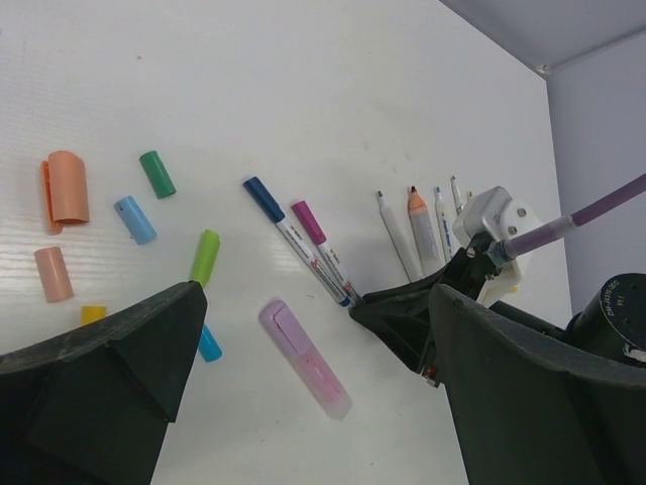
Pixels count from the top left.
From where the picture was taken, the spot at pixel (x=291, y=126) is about 348 millimetres away.
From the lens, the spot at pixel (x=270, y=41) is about 344 millimetres away.
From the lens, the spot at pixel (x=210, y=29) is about 308 millimetres away.
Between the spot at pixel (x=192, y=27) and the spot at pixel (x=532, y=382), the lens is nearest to the spot at pixel (x=532, y=382).
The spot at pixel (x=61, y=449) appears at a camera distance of 72 millimetres.
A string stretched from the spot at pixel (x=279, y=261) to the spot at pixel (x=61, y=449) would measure 253 millimetres.
